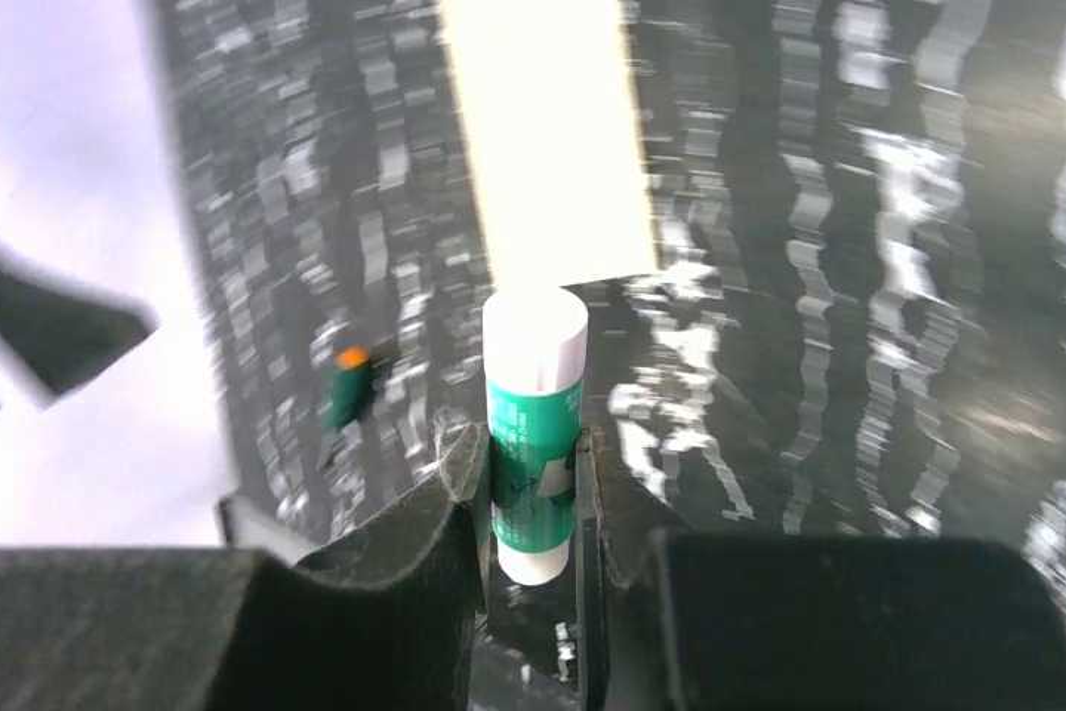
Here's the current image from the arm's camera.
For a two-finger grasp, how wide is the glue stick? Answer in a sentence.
The real-world width of the glue stick is close to 0.7 inches.
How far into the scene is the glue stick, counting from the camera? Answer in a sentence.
The image puts the glue stick at a depth of 4.7 inches.
